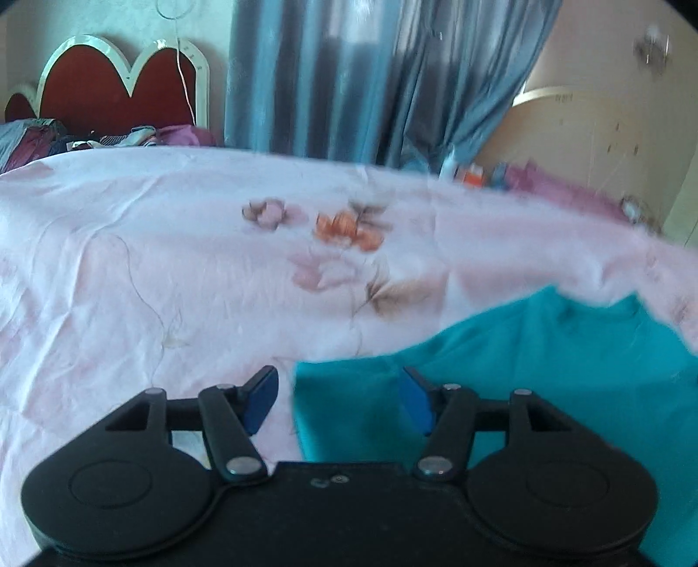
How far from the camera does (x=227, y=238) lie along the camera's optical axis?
0.739 feet

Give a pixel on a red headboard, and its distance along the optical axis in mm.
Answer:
[109, 87], 990 mm

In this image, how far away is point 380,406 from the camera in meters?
0.157

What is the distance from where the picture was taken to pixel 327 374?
16.4 cm

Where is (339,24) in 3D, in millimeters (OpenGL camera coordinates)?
(-6, 1111, -974)

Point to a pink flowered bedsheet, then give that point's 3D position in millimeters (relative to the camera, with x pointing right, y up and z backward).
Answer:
[175,262], at (-113, 23, -200)

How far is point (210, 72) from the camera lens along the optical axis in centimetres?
109.1

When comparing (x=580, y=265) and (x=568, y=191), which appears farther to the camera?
(x=568, y=191)

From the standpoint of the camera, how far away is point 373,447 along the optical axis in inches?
5.57

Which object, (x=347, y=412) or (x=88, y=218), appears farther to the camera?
(x=88, y=218)

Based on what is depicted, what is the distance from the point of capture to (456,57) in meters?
1.073

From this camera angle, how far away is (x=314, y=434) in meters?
0.142

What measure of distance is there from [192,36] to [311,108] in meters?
0.674

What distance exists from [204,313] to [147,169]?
0.753ft

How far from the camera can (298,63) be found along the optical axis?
3.524ft

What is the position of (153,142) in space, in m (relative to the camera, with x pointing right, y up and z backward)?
(-0.783, 0.645, -1.078)

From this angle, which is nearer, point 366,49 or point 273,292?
point 273,292

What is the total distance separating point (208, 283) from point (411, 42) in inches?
54.24

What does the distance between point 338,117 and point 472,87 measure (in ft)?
2.129
